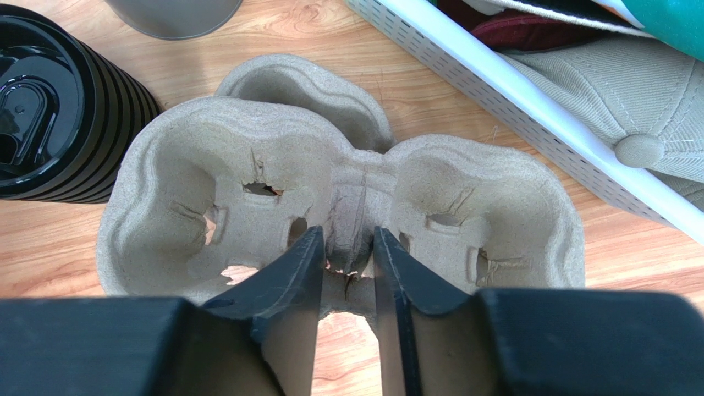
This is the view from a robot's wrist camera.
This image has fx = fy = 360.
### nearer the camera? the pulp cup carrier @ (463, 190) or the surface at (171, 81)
The pulp cup carrier @ (463, 190).

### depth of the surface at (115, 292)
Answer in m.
The surface at (115, 292) sits about 0.130 meters away.

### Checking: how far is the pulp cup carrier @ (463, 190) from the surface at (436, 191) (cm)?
My estimate is 1.2 centimeters.

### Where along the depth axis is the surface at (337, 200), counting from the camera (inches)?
Looks like 6.2 inches.

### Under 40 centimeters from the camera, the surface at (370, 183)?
Yes.

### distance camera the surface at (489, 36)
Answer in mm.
Looks like 177 millimeters.

